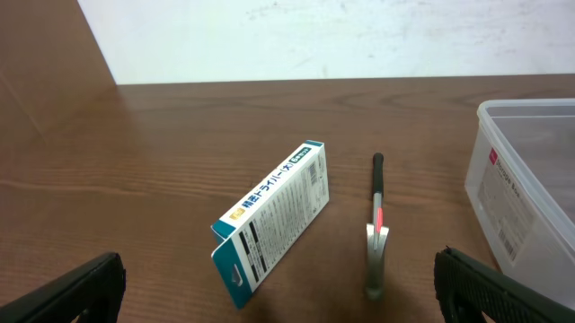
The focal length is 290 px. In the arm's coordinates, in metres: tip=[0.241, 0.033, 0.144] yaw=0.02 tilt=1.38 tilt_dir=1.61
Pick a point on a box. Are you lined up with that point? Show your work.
Box: pixel (258, 229)
Where the gripper would land if lowered straight down: below the image
Gap right in the image ≈ -0.032 m
Gap up in the image ≈ 0.096 m
Image right, in the arm's axes = (cos(yaw), sin(yaw)) = (cos(0.02), sin(0.02)) = (1.000, 0.020)
Image up, in the arm's axes = (-sin(yaw), cos(yaw)) = (-0.020, 1.000)
Move = gap right × image right + gap up × image up = -0.032 × (1.000, 0.020) + 0.096 × (-0.020, 1.000) = (-0.034, 0.095) m
New position = tip + move = (0.241, 0.033) + (-0.034, 0.095) = (0.207, 0.128) m
Distance to move = √((-0.034)² + 0.095²) = 0.101 m
Lined up (within 0.02 m)? 0.101 ≥ 0.02, so no
